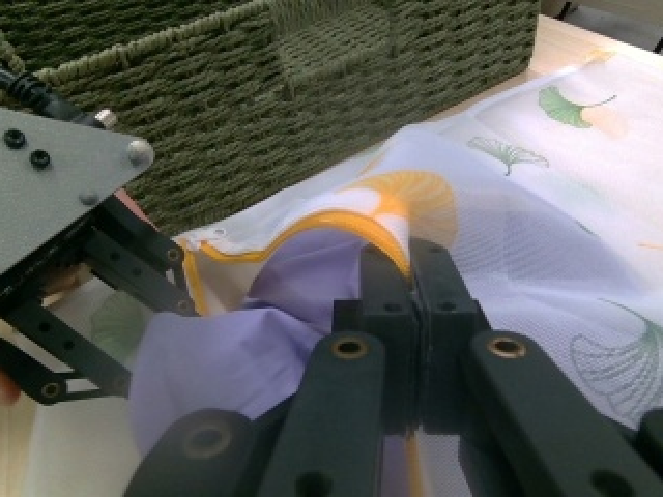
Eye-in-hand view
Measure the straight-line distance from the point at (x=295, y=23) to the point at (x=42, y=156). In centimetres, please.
18.2 cm.
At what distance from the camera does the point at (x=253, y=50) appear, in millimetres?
258 mm.
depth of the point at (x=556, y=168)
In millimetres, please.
294 mm.
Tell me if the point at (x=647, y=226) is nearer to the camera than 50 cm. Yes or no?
Yes.
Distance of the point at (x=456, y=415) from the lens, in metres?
0.077 m.
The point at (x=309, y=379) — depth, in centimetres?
6.4 cm.
